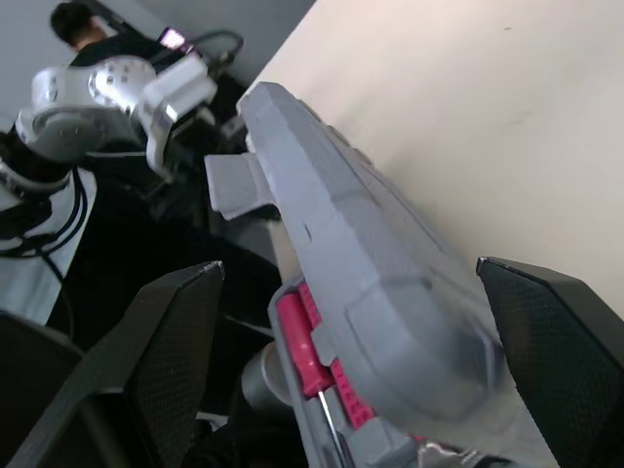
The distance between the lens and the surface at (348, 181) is 14 cm.
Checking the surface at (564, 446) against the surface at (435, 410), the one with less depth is the surface at (564, 446).
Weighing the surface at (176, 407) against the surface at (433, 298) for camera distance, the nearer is the surface at (176, 407).
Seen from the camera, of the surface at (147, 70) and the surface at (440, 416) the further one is the surface at (147, 70).
